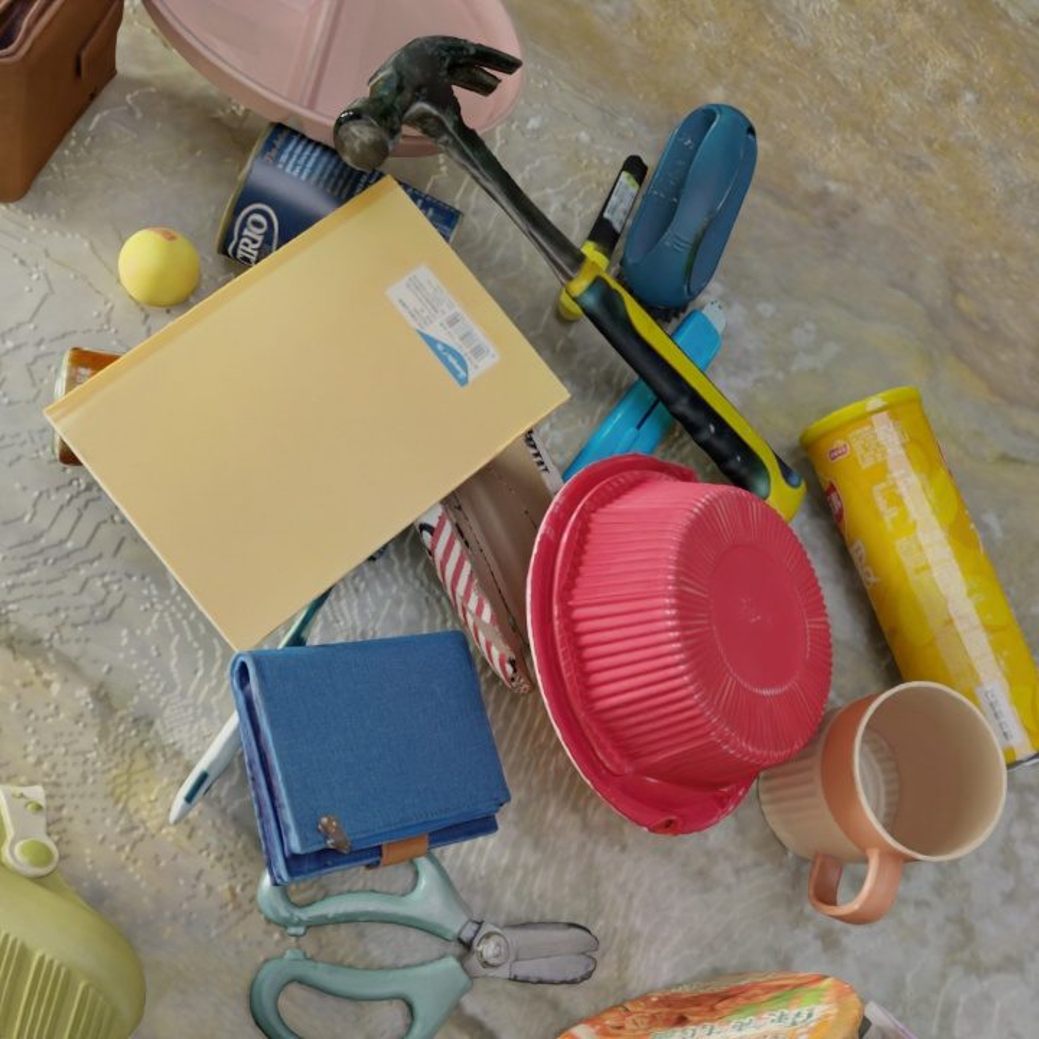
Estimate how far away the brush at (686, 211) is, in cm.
76.1
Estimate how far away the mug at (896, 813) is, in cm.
66.4
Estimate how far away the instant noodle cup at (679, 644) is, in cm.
64.7
